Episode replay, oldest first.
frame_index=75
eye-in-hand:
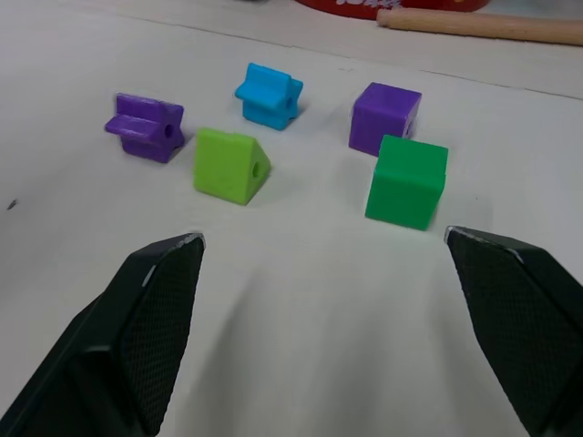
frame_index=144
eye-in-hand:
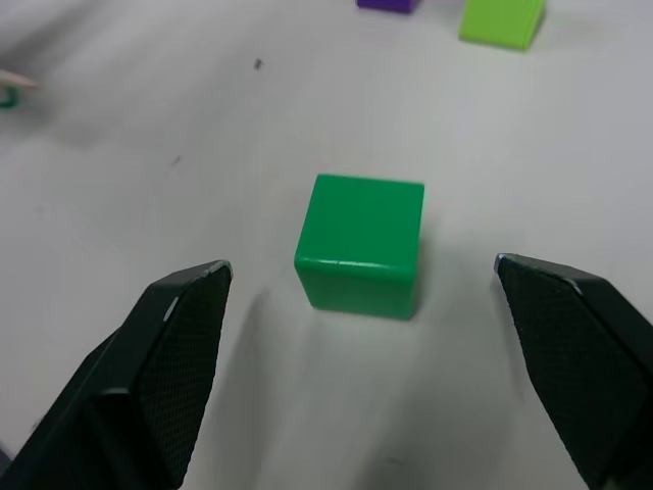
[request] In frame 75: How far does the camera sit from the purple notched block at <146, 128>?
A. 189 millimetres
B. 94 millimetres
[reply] A
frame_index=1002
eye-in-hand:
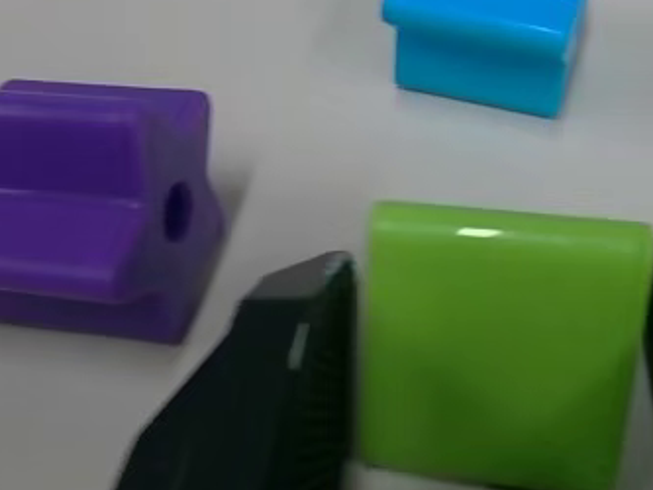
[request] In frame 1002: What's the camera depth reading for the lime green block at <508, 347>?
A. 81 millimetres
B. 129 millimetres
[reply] A
